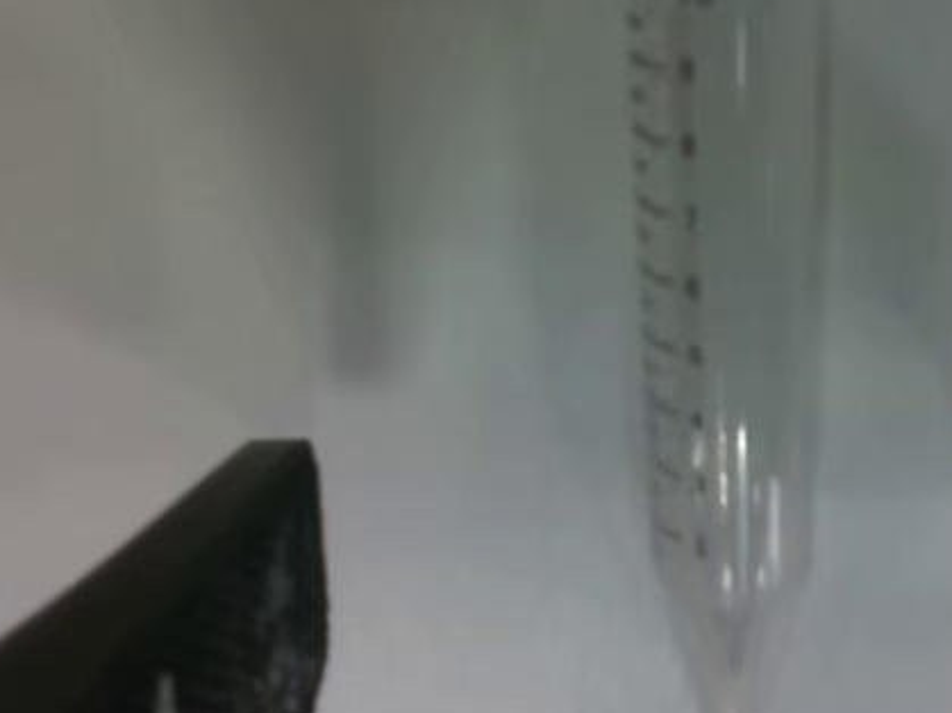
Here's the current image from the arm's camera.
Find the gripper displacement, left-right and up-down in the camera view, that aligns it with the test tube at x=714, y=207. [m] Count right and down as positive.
+0.004, -0.019

